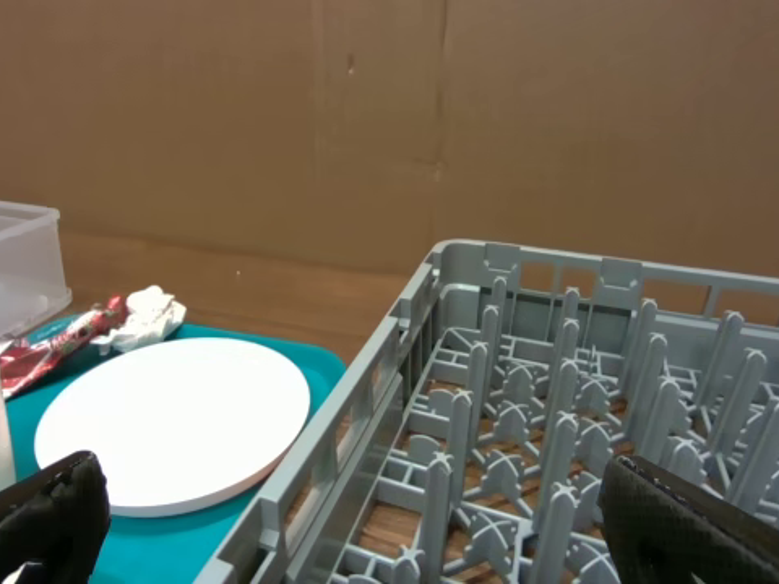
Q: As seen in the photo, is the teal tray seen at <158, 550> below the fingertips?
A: Yes.
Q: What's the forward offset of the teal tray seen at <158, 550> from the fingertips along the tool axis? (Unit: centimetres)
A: 13.6 cm.
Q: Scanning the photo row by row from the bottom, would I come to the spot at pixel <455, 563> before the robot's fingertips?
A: Yes.
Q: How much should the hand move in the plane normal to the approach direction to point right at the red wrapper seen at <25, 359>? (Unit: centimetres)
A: Left: 27.3 cm; down: 16.0 cm.
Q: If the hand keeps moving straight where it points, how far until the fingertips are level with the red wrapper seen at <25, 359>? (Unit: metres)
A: 0.294 m.
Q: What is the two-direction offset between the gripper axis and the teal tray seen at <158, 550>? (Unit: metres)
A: Left: 0.112 m; down: 0.187 m.
